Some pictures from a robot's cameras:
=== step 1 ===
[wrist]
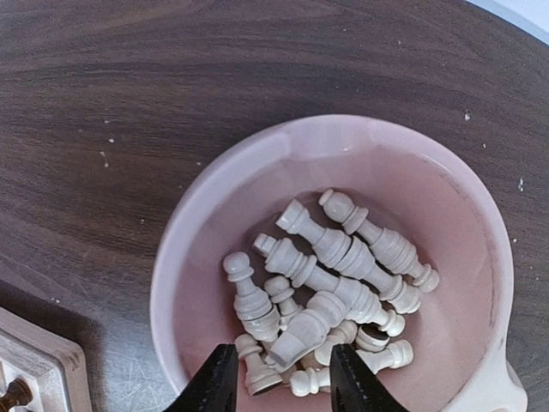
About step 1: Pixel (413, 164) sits 3.7 in from the camera.
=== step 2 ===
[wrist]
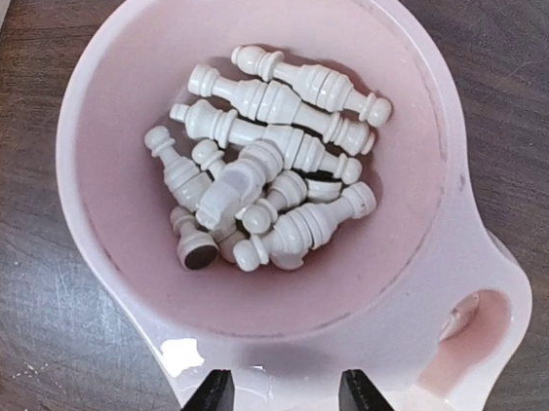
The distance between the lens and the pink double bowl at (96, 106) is 3.9 in.
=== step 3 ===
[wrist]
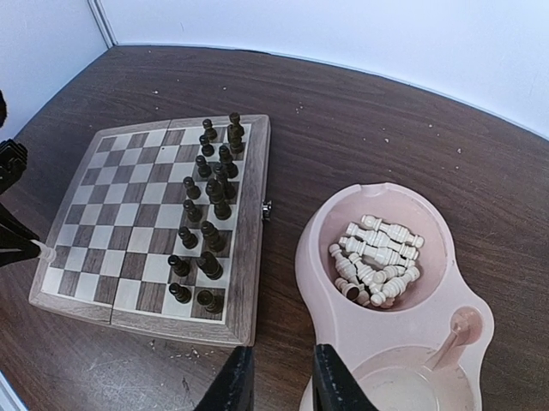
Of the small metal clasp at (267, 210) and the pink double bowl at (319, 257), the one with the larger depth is the small metal clasp.
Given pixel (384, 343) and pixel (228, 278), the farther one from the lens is pixel (228, 278).
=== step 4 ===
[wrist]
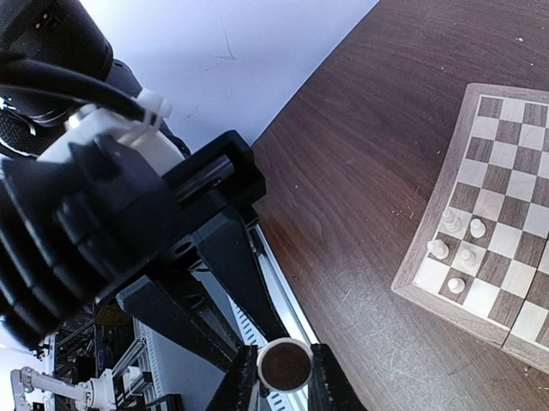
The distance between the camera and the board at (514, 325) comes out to 7.5 in.
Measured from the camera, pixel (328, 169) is 18.3 in away.
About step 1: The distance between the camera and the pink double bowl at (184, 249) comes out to 3.4 in.
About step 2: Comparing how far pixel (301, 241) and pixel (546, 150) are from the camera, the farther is pixel (546, 150).
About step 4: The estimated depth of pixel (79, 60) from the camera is 3.7 in.
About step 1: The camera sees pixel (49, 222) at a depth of 5.2 in.
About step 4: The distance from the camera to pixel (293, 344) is 3.2 in.
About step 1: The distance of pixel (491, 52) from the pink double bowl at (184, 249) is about 8.7 in.
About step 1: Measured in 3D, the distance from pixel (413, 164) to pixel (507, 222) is 4.3 in.
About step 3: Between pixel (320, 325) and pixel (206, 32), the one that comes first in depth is pixel (320, 325).
